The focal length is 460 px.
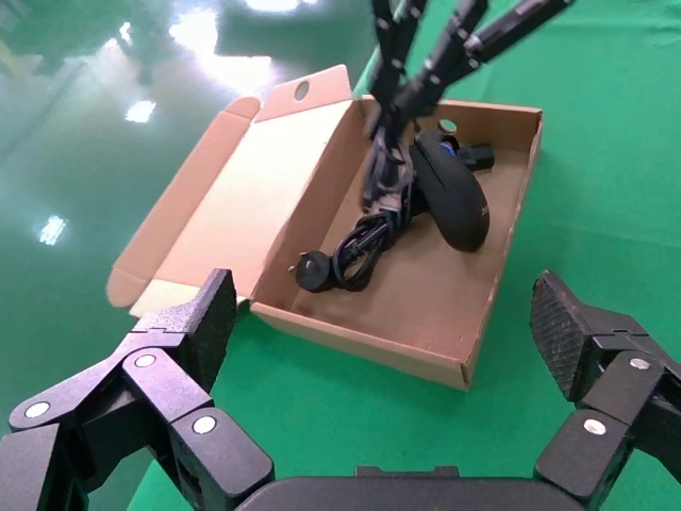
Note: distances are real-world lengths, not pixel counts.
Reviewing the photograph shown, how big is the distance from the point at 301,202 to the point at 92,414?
334 millimetres

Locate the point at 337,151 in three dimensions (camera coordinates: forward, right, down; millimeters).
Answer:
(448, -2, -100)

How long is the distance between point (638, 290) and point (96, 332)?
19.72 inches

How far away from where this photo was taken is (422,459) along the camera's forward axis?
32.4 cm

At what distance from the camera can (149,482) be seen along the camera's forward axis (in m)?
0.384

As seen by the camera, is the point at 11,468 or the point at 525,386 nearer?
the point at 11,468

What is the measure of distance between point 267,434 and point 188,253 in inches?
8.05

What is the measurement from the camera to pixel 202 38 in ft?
2.253

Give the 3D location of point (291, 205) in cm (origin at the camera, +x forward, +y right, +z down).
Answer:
(46.1, -4.8, -4.9)

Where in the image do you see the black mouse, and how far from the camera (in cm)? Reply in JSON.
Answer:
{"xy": [451, 192], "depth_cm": 34.8}

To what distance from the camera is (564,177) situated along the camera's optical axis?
39.7cm

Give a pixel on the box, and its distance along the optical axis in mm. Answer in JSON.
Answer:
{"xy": [361, 336], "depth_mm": 339}

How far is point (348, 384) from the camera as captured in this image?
1.210ft

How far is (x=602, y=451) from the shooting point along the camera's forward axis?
7.5cm

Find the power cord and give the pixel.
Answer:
[361,238]

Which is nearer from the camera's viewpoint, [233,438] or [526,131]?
[233,438]

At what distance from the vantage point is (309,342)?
39.8 centimetres

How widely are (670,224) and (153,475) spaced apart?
18.27 inches

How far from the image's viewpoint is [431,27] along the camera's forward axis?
1.796ft

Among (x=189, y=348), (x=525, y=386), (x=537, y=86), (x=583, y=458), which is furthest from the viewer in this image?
(x=537, y=86)
